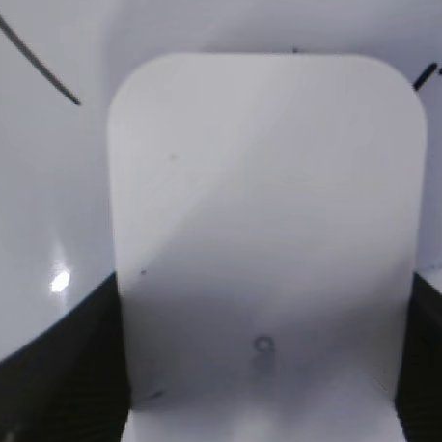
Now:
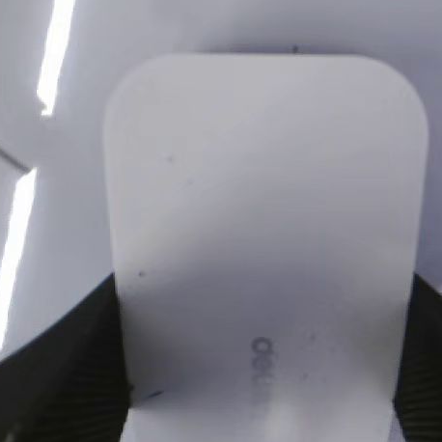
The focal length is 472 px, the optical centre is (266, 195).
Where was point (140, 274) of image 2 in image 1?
moved
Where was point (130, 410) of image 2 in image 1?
moved
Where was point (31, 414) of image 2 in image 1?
on the gripper
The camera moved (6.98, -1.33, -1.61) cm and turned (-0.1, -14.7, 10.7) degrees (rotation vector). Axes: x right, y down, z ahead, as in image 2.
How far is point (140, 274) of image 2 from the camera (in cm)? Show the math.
In image 1: it moved, so can't triangulate
Depth by eye ≈ 9.2 cm
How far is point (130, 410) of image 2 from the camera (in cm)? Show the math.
In image 1: it moved, so can't triangulate
Depth by eye ≈ 10.4 cm
